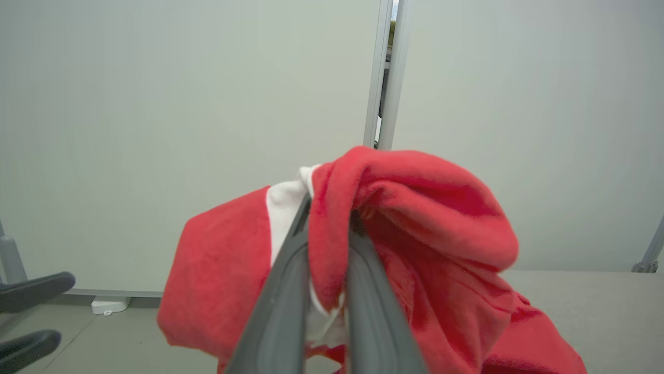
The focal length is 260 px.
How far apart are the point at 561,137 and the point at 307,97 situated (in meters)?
0.727

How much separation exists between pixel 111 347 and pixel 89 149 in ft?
1.673

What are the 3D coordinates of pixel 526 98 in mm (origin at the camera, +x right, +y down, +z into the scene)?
(528, -233, 659)

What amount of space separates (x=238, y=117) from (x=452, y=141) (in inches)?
21.91

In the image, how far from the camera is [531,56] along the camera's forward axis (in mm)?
624

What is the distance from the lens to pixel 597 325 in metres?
0.338

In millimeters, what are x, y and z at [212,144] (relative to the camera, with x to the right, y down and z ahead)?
(-288, -103, 625)

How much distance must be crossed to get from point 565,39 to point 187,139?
39.13 inches

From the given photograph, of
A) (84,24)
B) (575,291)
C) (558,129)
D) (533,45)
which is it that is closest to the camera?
(575,291)

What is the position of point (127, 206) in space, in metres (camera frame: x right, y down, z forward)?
(-0.525, 0.055, 0.649)

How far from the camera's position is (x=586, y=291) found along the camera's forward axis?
0.419 m

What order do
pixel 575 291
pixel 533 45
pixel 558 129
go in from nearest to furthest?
pixel 575 291 < pixel 533 45 < pixel 558 129

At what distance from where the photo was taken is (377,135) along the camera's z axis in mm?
672

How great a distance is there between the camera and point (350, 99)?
626 millimetres

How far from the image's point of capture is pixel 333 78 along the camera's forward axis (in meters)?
0.607

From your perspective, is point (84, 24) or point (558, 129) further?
point (558, 129)

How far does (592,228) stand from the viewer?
32.07 inches

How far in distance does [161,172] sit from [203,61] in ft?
0.952

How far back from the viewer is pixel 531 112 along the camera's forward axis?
0.671 meters

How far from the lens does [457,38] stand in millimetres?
599

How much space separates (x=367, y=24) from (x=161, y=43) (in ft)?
1.519

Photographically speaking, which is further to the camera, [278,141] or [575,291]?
[278,141]
